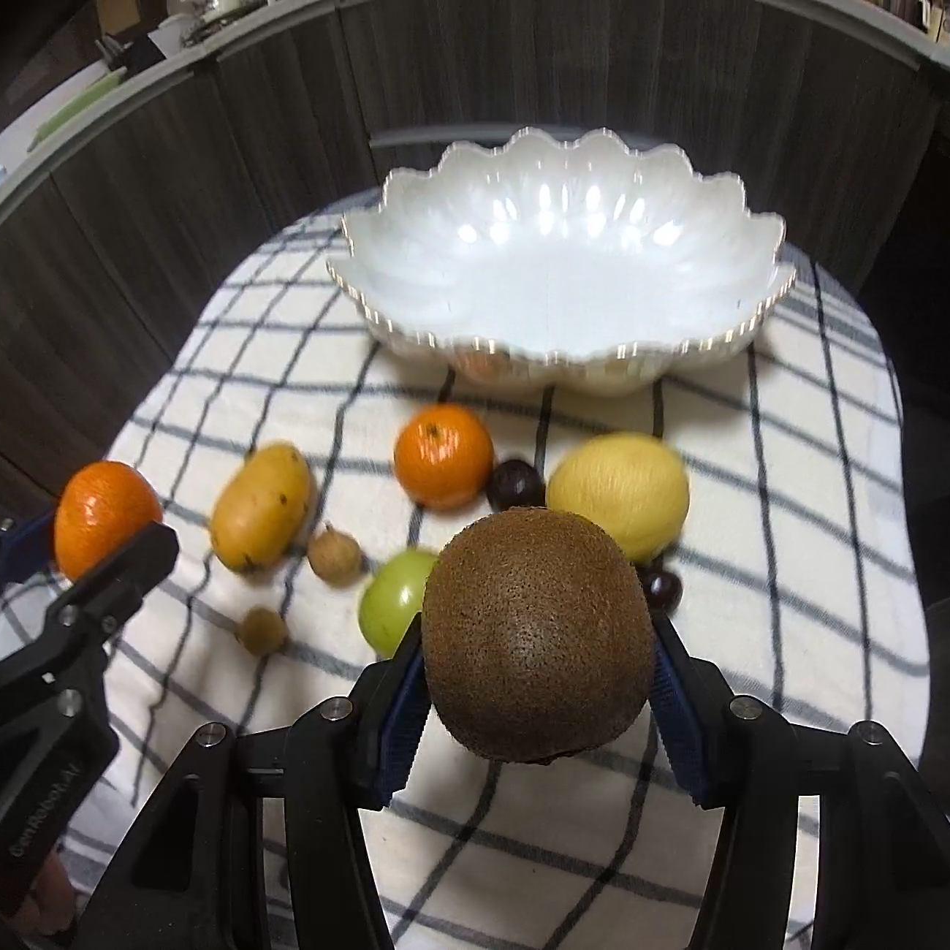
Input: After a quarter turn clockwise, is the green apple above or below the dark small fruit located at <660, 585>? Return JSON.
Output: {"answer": "above"}
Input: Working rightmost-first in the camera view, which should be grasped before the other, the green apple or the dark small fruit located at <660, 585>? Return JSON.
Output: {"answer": "the dark small fruit"}
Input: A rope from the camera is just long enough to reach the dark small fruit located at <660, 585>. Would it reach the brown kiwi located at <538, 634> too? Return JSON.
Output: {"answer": "yes"}
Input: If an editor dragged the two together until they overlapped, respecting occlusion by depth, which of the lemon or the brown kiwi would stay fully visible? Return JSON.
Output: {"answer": "the brown kiwi"}
